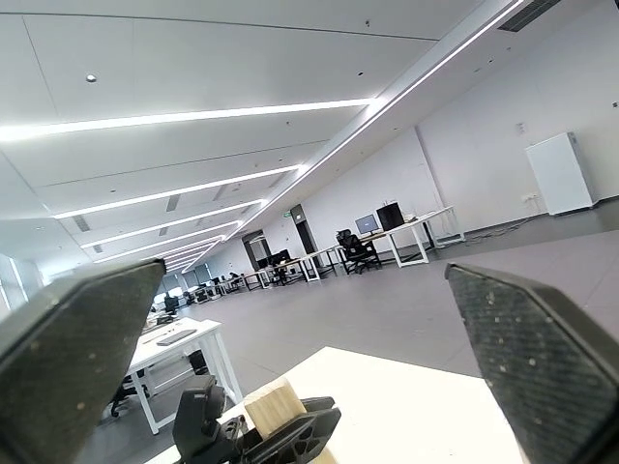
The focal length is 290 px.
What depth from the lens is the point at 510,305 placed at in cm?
6.5

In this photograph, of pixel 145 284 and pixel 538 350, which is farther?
pixel 145 284

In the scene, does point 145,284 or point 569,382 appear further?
point 145,284

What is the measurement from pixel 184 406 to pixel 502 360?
0.21 m

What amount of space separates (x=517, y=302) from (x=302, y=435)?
0.659 feet

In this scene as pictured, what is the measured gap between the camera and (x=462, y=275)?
0.08 metres

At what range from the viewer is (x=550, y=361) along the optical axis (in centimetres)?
5.4

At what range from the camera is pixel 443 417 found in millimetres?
437

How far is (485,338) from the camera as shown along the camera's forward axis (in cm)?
7.6

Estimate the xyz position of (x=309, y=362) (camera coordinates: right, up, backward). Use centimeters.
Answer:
(0.5, -31.9, -81.6)

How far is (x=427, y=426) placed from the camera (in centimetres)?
43.0

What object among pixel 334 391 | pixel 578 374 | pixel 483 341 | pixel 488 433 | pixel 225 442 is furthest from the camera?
pixel 334 391

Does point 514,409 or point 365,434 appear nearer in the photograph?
point 514,409

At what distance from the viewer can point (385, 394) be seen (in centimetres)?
54.2

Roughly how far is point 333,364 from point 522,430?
73.3 cm

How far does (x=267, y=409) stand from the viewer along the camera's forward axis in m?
0.23

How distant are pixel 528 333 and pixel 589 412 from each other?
0.66 inches

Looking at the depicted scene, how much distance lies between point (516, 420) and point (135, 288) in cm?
9.7

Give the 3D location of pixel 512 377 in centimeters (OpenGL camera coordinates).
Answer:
(4.6, -2.9, -6.6)

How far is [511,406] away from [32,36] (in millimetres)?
2452

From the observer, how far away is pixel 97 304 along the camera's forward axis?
0.06 metres

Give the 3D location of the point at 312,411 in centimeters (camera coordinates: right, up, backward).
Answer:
(0.4, -12.6, -22.8)

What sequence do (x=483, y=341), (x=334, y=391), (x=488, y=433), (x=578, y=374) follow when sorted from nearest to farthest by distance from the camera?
(x=578, y=374)
(x=483, y=341)
(x=488, y=433)
(x=334, y=391)
